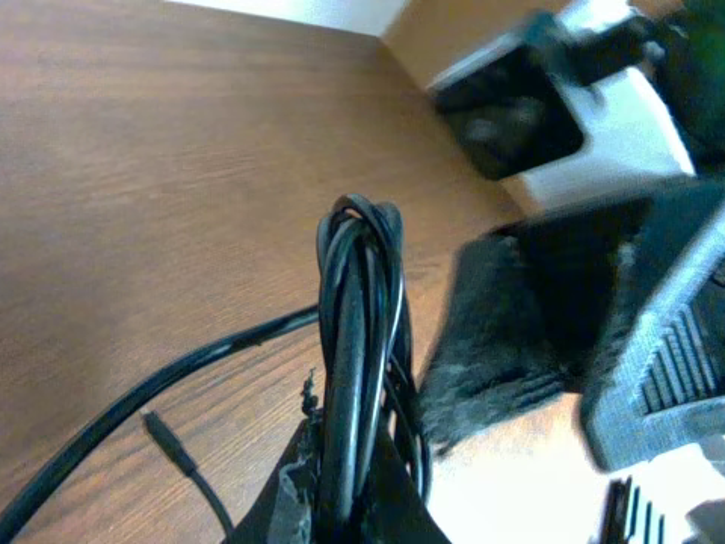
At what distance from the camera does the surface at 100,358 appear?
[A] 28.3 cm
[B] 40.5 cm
[A]
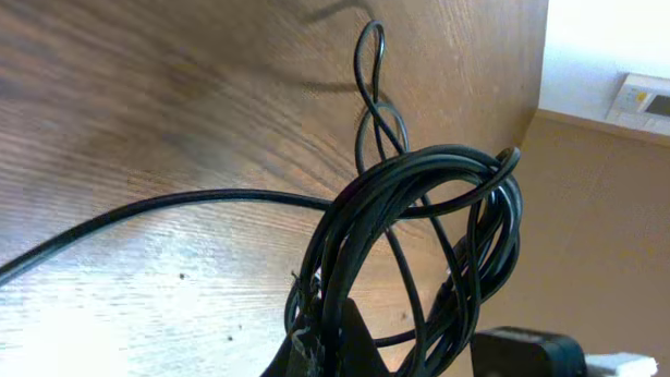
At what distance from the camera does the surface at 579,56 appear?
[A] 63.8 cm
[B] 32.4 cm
[A]
